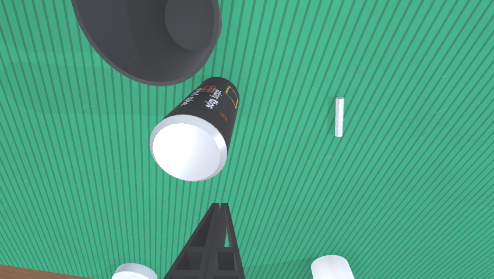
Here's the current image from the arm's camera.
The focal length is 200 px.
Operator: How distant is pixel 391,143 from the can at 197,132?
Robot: I get 271 millimetres.
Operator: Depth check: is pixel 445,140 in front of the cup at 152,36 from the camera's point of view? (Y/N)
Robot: N
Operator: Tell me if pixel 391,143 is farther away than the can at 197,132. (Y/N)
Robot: Y
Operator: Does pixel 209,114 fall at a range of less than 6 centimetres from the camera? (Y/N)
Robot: N
